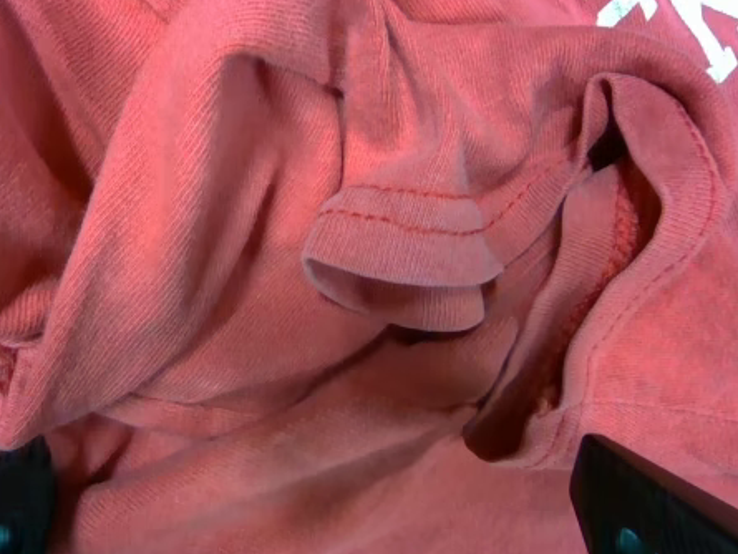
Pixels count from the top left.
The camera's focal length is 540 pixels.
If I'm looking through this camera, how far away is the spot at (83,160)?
91 mm

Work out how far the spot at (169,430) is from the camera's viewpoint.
98 mm

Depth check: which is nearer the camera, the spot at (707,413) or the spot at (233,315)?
the spot at (233,315)

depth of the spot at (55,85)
87 mm

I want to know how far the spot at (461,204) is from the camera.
100 mm

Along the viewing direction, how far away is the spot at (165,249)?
76 mm

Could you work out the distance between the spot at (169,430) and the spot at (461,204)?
68 mm

